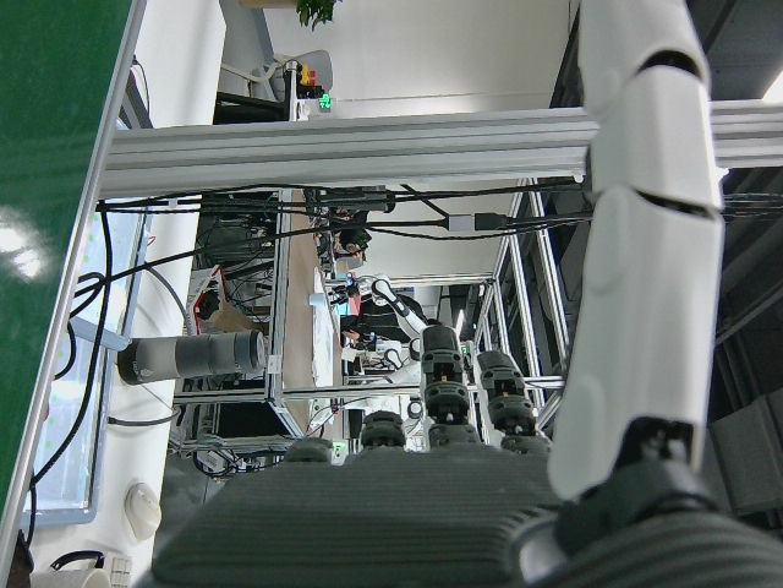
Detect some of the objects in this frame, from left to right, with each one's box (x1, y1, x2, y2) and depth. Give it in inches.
1. green board: [0, 0, 132, 506]; 12.2 in
2. gray tumbler: [117, 331, 265, 385]; 37.4 in
3. white computer mouse: [125, 483, 161, 540]; 37.9 in

